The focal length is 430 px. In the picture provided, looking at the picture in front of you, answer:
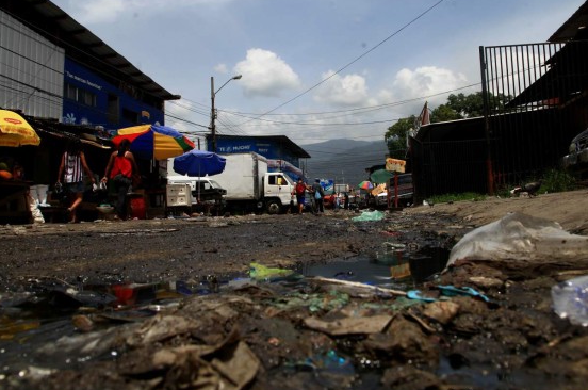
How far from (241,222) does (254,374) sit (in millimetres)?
8228

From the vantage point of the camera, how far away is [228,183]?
71.2 ft

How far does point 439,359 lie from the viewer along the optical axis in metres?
1.65

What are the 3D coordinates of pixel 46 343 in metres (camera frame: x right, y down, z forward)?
(-1.10, 0.66, 1.94)

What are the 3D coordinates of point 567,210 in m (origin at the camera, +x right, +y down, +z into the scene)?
(3.43, 0.19, 5.36)

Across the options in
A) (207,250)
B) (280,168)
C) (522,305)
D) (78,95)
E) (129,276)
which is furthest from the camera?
(280,168)

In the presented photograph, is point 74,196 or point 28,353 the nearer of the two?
point 28,353

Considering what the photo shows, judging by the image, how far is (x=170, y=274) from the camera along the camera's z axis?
3.48 metres

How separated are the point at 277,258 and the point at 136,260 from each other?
134 centimetres

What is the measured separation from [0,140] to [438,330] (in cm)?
921

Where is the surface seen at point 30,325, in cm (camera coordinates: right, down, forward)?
(-138, 68, 227)

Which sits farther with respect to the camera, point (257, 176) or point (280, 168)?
point (280, 168)

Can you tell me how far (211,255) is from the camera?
4.34 metres

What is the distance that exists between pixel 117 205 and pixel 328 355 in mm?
8566

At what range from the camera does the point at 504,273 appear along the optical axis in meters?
2.67

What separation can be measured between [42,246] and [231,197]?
16631 millimetres

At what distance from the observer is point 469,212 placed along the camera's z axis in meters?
8.49

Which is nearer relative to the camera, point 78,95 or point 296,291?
point 296,291

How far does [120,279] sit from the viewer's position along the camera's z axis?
336 cm

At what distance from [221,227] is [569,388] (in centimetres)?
702

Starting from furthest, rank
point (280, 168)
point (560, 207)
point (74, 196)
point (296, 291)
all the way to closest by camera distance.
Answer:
point (280, 168) > point (74, 196) > point (560, 207) > point (296, 291)

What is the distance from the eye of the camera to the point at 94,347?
71.3 inches

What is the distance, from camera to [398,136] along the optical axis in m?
43.9
